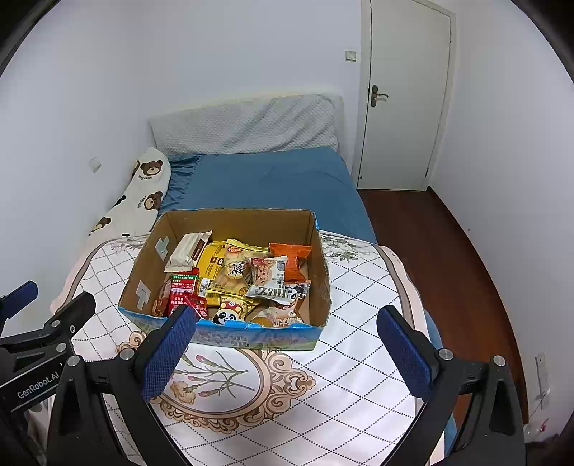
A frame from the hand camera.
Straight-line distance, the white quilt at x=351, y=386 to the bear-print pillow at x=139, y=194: 140.1 cm.
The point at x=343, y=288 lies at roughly 43.6 cm from the camera.
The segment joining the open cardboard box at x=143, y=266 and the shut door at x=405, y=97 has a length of 196.6 cm.
